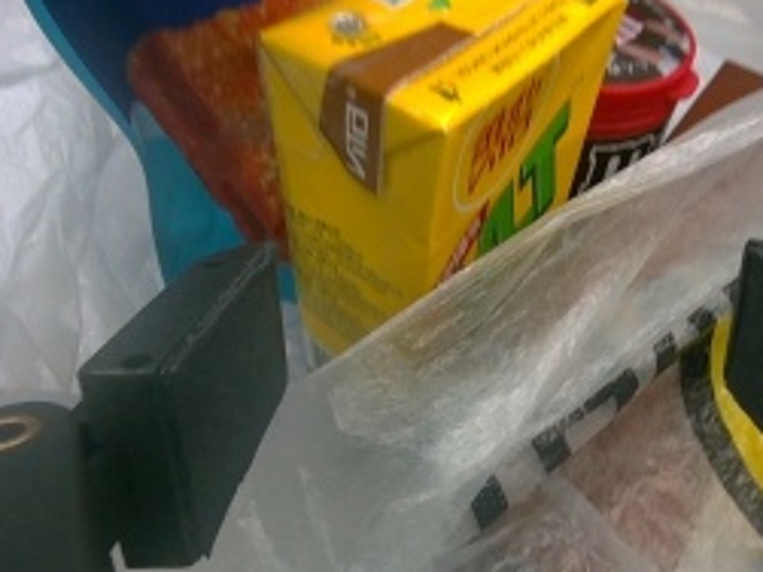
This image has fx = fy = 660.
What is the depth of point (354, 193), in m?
0.12
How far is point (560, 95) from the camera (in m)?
0.14
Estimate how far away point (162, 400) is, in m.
0.07
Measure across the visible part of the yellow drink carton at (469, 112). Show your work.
Actual size ≈ 7.9 cm
Endpoints: (283, 201), (613, 45)
Size in pixels = √((613 - 283)² + (201 - 45)²) = 365 px
